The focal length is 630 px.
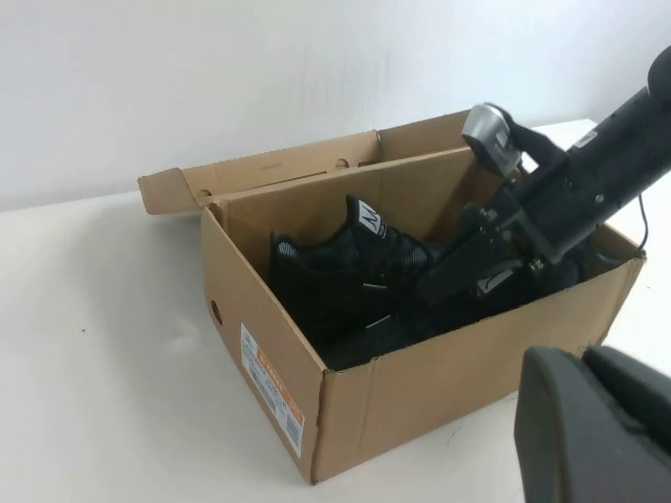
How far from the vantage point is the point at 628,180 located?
16.80 inches

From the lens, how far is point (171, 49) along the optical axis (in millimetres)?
692

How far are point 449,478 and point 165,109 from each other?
504 millimetres

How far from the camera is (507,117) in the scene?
48.1 cm

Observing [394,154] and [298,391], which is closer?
[298,391]

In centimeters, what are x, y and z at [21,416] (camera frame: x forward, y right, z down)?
(50.4, -24.3, 11.8)

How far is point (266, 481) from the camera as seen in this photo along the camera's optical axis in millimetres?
480

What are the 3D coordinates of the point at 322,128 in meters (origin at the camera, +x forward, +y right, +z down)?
(0.850, -0.012, -0.184)

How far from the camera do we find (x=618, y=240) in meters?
0.560

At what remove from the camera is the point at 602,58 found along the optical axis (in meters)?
1.014

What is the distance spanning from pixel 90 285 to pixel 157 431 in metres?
0.195

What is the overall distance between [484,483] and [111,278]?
40.1 centimetres

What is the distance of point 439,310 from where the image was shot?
566 millimetres

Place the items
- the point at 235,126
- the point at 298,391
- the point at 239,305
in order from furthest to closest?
the point at 235,126
the point at 239,305
the point at 298,391

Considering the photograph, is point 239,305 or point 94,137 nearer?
point 239,305

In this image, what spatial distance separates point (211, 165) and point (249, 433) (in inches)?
13.78

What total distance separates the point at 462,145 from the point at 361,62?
0.200 meters

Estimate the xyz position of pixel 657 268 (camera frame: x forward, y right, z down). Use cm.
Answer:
(75.7, 38.5, 0.3)

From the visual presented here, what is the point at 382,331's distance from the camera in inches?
21.39

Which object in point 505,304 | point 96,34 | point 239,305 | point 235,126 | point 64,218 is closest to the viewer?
point 239,305

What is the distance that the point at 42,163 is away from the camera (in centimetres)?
70.9

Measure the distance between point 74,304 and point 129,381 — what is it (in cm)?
11.6

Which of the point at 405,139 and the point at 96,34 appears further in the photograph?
the point at 405,139
